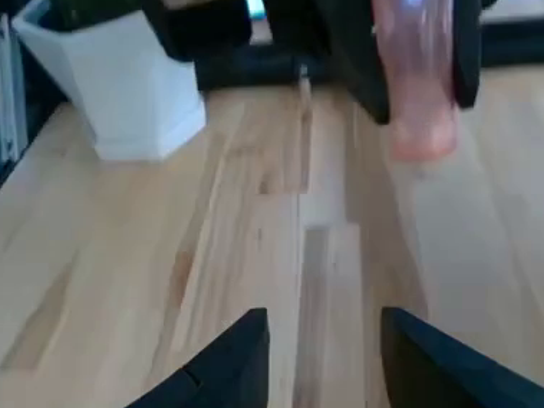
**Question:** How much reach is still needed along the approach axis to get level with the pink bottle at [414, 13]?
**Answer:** 5 centimeters

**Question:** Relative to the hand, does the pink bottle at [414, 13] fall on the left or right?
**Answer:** Right

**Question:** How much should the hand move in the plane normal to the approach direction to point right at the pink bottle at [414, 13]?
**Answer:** Right: 3 centimeters; up: 7 centimeters

